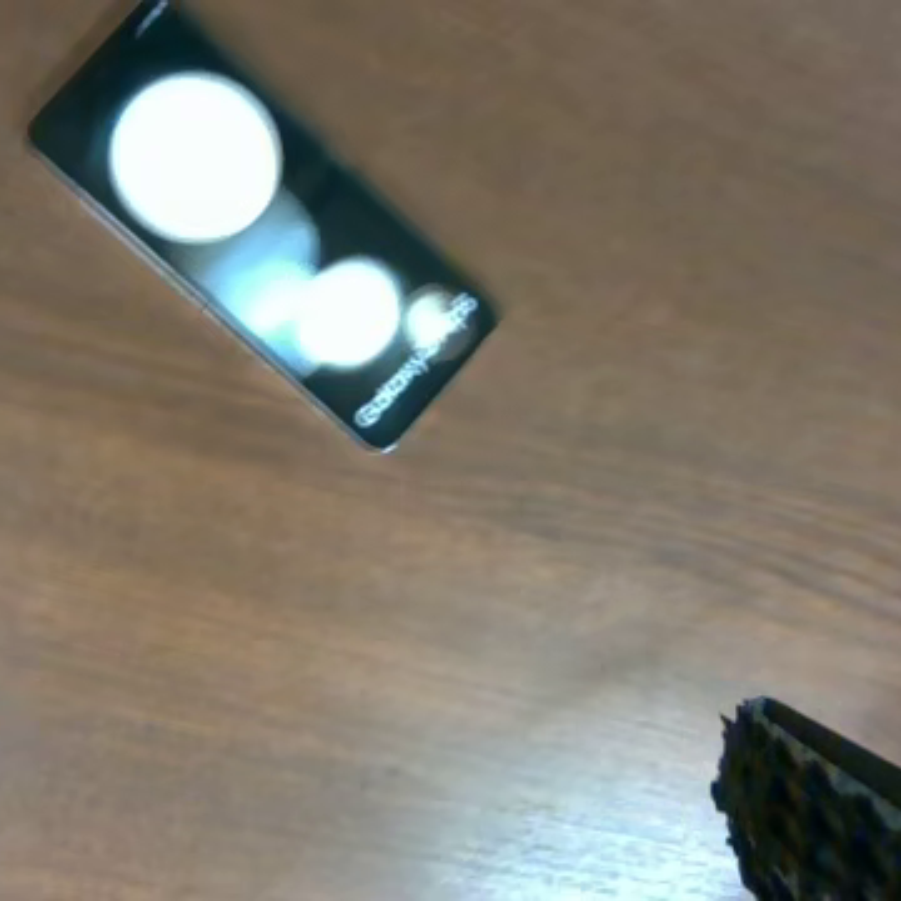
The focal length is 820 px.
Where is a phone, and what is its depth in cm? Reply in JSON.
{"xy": [201, 171], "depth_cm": 27.7}
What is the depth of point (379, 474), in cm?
30.0
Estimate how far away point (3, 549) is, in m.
0.282
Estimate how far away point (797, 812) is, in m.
0.084
